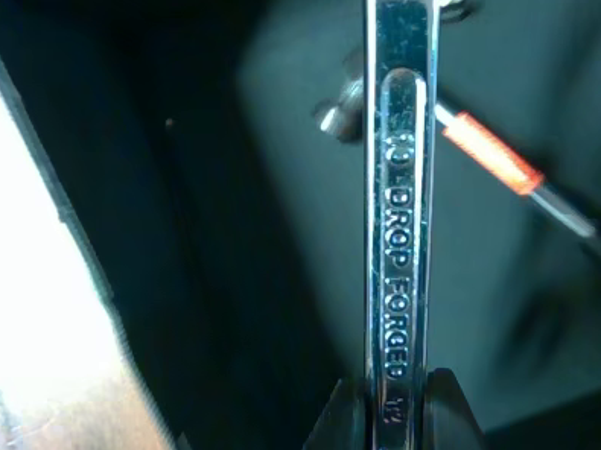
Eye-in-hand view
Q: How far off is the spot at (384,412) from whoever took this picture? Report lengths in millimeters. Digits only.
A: 81
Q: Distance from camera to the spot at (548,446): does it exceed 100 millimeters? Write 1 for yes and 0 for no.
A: 1
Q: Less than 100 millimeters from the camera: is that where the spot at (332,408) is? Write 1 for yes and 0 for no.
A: 1
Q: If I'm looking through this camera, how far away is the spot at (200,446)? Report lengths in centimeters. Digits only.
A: 13.1
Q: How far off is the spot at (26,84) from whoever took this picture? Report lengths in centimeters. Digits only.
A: 12.3
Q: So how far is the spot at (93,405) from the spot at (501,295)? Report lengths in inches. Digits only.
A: 6.8
